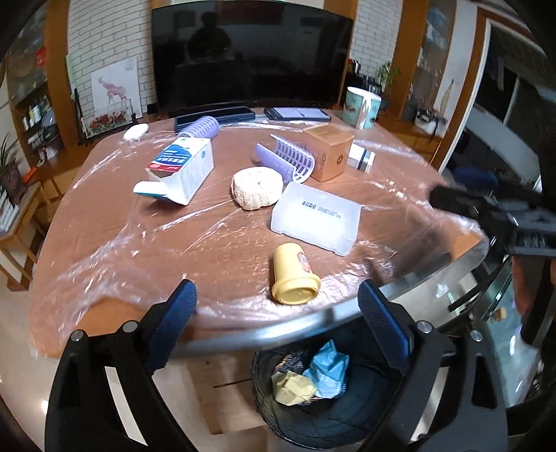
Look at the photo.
length of the translucent box at (316,217) (m) = 0.080
proximity winner the plastic-covered table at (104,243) vs the black bin = plastic-covered table
Euclidean the yellow cup at (294,275)–the grey curved bar at (243,339) (m) = 0.055
the blue wrapper at (328,372)/the translucent box at (316,217) farther from lens = blue wrapper
